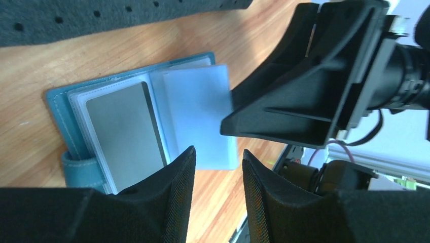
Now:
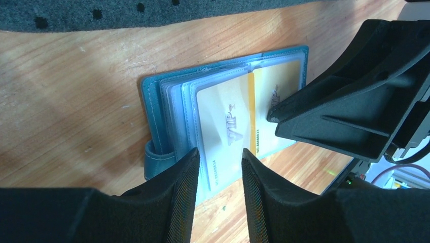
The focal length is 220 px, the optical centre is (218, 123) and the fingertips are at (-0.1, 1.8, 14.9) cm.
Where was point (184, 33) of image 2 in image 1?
[78, 48]
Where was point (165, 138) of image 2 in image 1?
[82, 146]
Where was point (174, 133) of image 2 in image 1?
[93, 139]
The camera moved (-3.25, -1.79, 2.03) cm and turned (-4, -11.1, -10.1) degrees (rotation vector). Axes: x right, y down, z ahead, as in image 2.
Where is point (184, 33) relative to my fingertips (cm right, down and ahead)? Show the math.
Match in image 1: (78, 48)
Lens distortion: small
With the camera's turn undone = (78, 48) rotated by (4, 11.1, 10.1) degrees = (144, 20)
Parallax in x = 144 - 184 = -40 px
Pixels from centre = 144 - 218 = -74 px
Depth = (focal length * move right - pixels from centre * move ahead) / parallax = (220 * (-3.25) - (-74) * 2.03) / (-40) = (-715 - (-150.22)) / (-40) = -564.78 / (-40) = 14.1 cm
Right of the camera = (x - centre x) * depth / focal length = (184 - 218) * 14.1 / 220 = -2.2 cm
Down from the camera = (y - centre y) * depth / focal length = (33 - 123) * 14.1 / 220 = -5.8 cm
Offset = (right, down, depth) - fingertips = (-2.2, -5.8, 14.1) - (-0.1, 1.8, 14.9) = (-2.1, -7.6, -0.8) cm
Between the fingers? no
